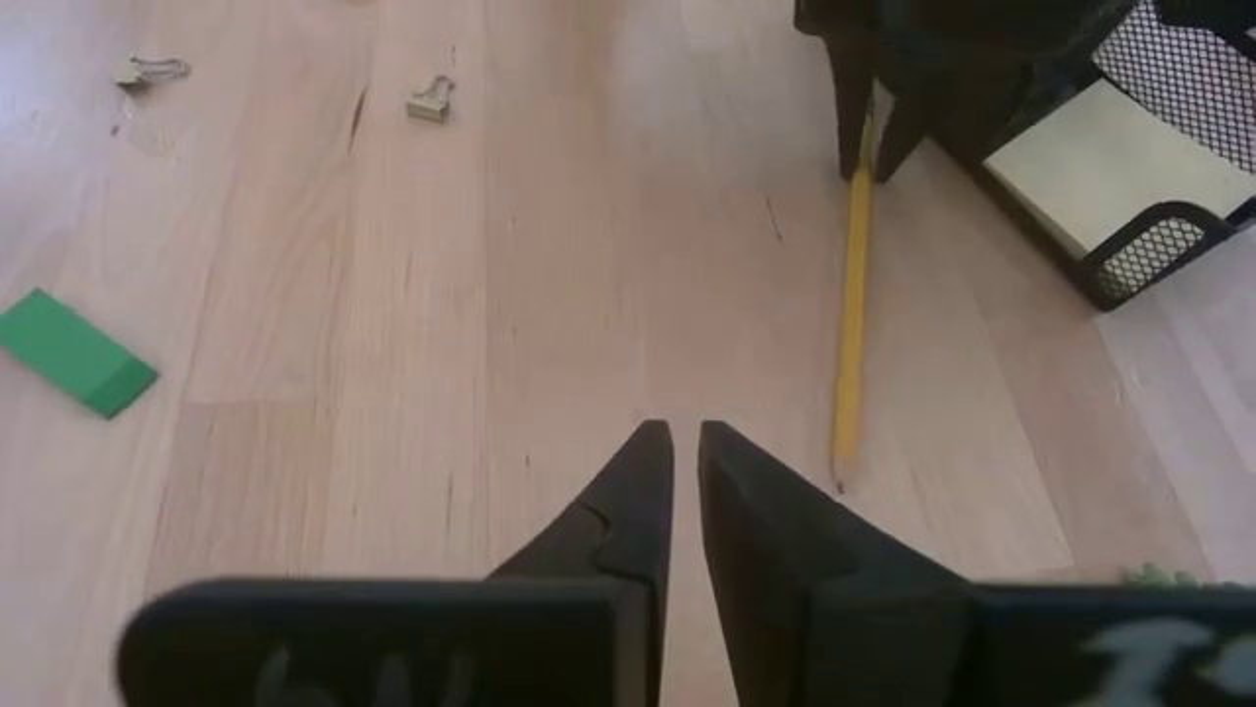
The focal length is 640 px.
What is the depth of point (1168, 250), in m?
0.23
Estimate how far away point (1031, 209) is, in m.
0.26
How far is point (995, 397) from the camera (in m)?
0.23
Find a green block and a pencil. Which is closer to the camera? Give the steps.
Green block: at (77, 354), depth ≈ 19.6 cm
Pencil: at (848, 295), depth ≈ 24.3 cm
Compare the depths: 19.6 < 24.3
Closer to the camera: green block
